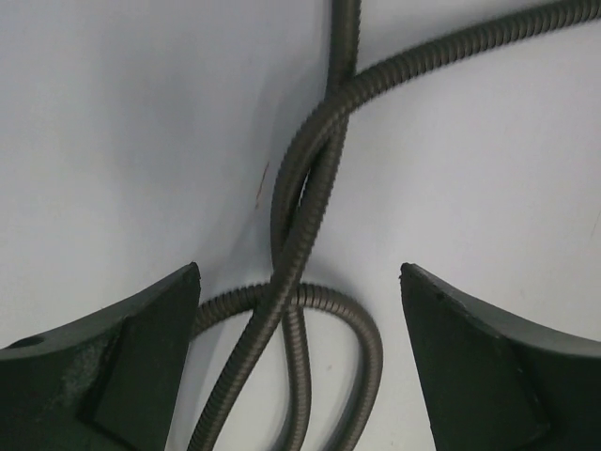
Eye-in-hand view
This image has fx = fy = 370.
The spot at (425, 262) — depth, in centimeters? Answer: approx. 22.1 centimeters
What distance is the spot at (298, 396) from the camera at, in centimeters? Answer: approx. 22.4 centimeters
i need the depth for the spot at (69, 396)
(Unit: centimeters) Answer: approx. 6.8 centimeters
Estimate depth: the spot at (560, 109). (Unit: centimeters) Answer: approx. 20.2 centimeters
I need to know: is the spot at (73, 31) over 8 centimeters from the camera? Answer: yes
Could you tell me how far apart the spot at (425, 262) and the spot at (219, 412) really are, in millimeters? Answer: approx. 143 millimeters
